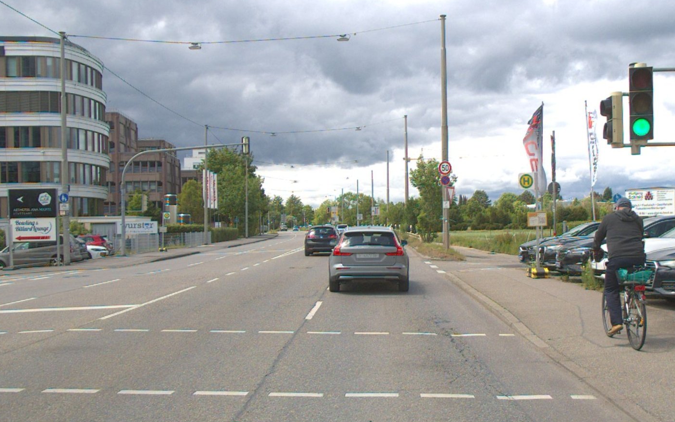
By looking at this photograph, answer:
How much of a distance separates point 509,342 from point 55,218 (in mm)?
30295

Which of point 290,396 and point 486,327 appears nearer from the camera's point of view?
point 290,396

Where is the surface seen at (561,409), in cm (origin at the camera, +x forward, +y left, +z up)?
(661, -194, -164)

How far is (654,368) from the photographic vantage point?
307 inches

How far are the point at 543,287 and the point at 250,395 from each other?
1071 cm

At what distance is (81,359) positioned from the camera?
9129 millimetres

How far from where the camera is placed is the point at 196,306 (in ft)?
50.5

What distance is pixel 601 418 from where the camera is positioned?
621cm

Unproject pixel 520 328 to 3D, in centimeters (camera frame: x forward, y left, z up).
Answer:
(1149, -273, -167)

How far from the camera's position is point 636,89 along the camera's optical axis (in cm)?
884

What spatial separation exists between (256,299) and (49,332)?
226 inches

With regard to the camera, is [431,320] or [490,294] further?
[490,294]

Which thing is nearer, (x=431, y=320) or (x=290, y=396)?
(x=290, y=396)

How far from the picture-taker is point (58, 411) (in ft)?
21.9

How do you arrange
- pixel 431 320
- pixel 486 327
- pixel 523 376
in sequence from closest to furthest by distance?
pixel 523 376 → pixel 486 327 → pixel 431 320

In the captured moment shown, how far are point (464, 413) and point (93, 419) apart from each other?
2.99m

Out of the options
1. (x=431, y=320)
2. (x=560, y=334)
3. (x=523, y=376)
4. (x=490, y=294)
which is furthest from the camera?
(x=490, y=294)

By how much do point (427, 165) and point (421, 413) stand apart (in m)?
40.3

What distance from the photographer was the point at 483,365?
871 centimetres

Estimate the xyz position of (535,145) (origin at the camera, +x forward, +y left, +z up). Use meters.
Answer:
(23.99, -6.18, 1.94)

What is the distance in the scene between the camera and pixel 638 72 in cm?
882

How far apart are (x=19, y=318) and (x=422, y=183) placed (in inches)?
1285

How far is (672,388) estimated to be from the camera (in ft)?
22.7
